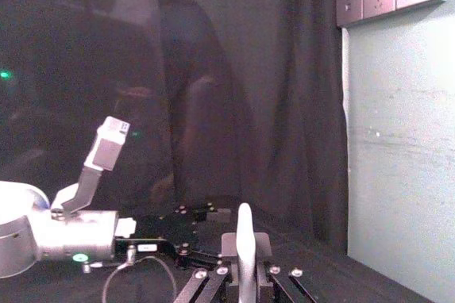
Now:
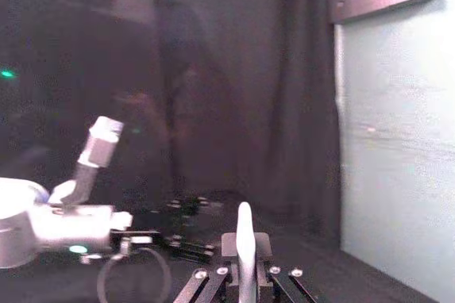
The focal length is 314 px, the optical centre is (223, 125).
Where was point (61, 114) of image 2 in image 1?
[61, 116]
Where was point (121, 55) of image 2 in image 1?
[124, 56]
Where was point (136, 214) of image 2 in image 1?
[142, 220]
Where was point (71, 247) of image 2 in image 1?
[72, 256]
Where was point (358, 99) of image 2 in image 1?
[364, 103]
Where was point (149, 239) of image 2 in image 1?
[155, 247]
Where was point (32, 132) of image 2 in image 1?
[31, 134]
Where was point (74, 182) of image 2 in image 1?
[77, 186]
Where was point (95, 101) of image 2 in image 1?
[96, 103]
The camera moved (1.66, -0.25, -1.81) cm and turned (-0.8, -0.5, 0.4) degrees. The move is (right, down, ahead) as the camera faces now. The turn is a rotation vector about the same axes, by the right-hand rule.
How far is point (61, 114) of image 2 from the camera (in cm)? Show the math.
Match in image 1: (61, 116)
Lens distortion: small
With the camera's turn undone = (61, 116) rotated by (0.8, 0.5, -0.4) degrees = (64, 113)
Disparity in x = 64 − 61 = 3 px, too small to triangulate
Depth by eye ≈ 77.3 cm
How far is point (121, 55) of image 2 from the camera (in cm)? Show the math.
Match in image 1: (124, 56)
Lens distortion: small
With the camera's turn undone = (124, 56) rotated by (0.8, 0.5, -0.4) degrees = (126, 52)
Disparity in x = 126 − 121 = 5 px, too small to triangulate
Depth by eye ≈ 79.7 cm
